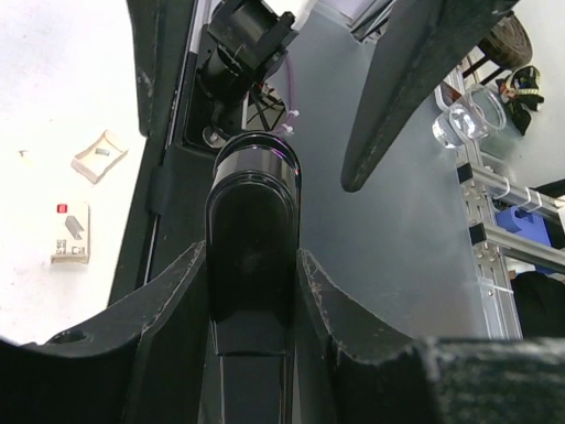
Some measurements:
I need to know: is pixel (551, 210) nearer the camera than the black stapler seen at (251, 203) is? no
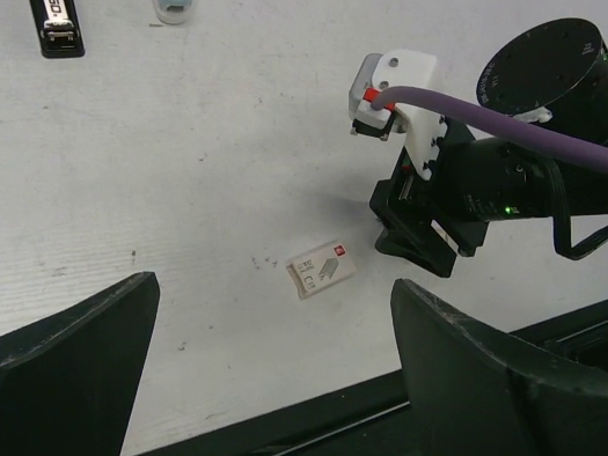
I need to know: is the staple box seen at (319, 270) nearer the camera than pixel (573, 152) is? no
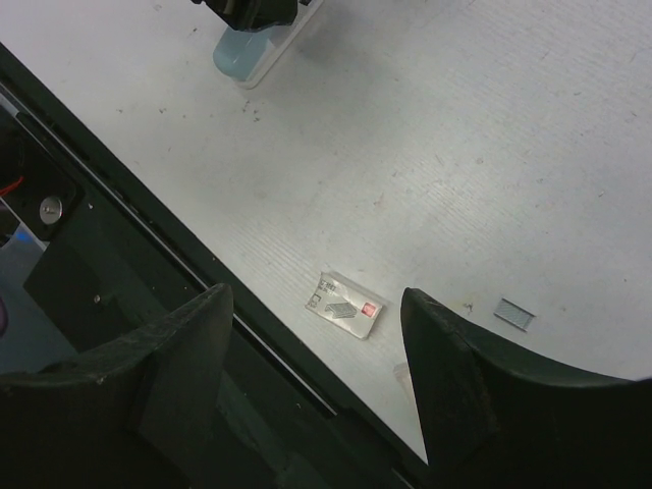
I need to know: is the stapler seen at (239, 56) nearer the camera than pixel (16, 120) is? yes
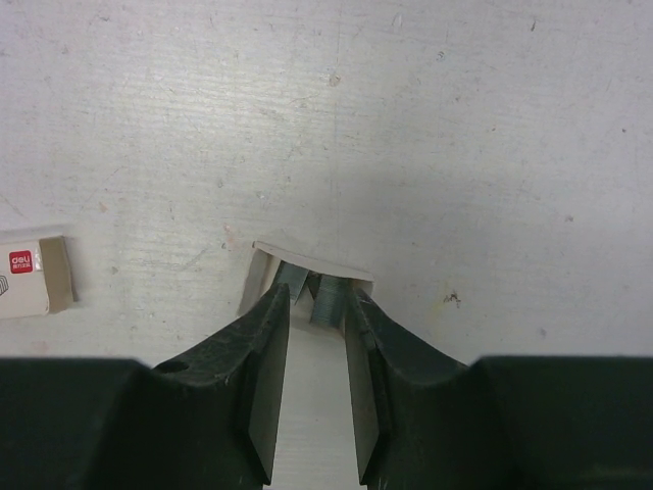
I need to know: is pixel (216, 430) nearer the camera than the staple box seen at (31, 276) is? yes
